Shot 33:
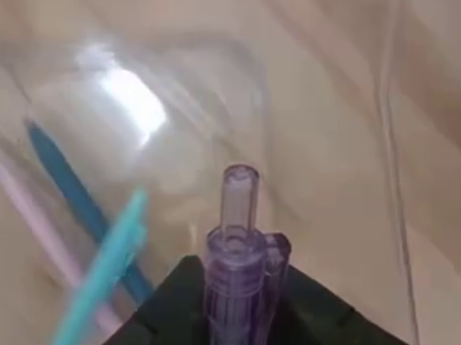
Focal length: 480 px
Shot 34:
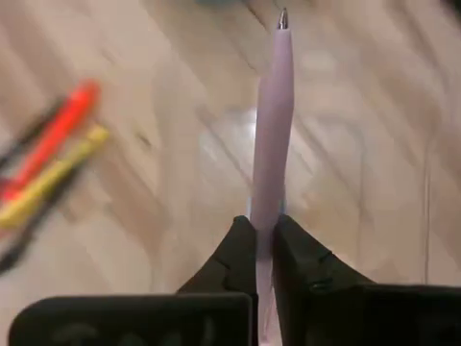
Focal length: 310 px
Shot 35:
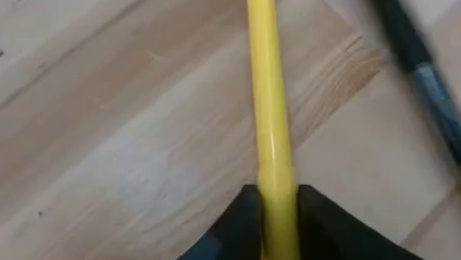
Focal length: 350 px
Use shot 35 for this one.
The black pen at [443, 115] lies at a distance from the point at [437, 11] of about 3 centimetres.
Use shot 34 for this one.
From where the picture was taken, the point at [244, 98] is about 29 centimetres away.
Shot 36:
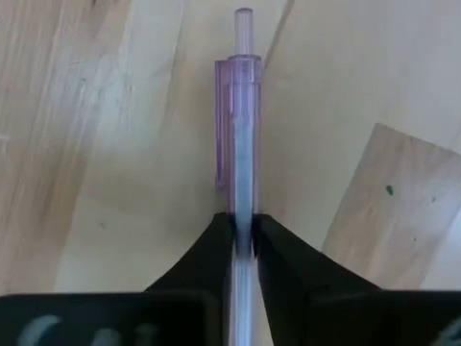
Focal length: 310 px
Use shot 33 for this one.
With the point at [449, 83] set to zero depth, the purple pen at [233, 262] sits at -16 centimetres.
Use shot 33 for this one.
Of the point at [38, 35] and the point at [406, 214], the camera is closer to the point at [38, 35].
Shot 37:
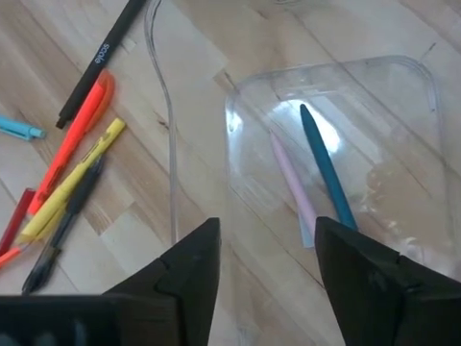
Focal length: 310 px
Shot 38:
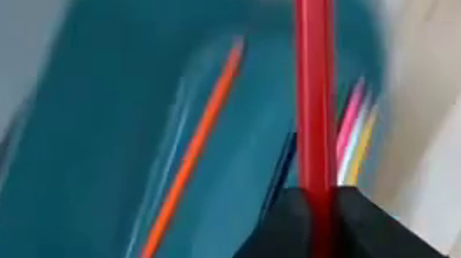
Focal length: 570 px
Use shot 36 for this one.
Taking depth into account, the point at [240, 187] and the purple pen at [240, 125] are 2 centimetres apart.
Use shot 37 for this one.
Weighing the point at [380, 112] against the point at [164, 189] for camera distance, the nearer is the point at [380, 112].
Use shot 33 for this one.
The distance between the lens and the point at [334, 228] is 23 centimetres.
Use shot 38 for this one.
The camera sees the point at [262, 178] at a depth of 39 centimetres.
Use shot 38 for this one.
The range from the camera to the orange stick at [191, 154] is 41 centimetres.
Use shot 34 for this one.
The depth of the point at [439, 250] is 27 centimetres.
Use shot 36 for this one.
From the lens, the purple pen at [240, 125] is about 9 centimetres away.
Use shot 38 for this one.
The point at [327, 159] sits 10 centimetres from the camera.
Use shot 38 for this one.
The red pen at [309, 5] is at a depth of 11 centimetres.
